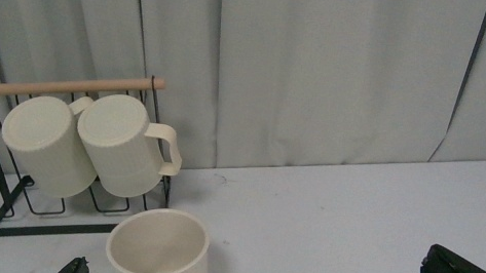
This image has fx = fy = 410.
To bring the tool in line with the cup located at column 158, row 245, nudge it left.
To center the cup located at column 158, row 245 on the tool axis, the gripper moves 6 centimeters to the left and 22 centimeters down.
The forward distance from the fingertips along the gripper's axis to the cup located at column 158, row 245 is 26 centimeters.
